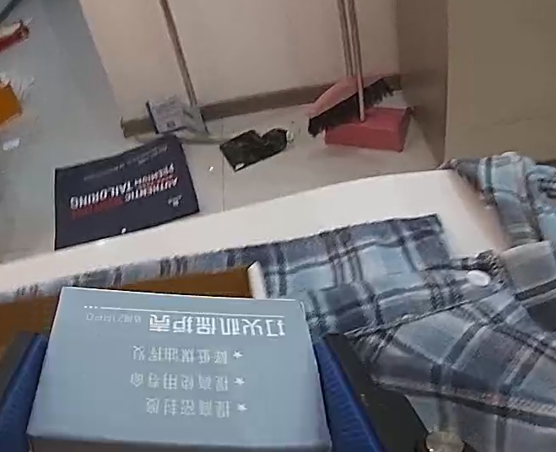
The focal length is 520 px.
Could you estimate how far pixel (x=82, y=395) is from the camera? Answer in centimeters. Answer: 9.5 centimeters
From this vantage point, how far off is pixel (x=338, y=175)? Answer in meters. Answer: 1.431 meters
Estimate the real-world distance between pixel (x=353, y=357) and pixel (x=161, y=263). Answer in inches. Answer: 8.4 inches
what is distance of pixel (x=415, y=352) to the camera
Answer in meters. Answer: 0.222 meters
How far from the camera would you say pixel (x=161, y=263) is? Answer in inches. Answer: 12.0 inches
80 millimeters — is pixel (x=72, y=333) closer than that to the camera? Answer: No
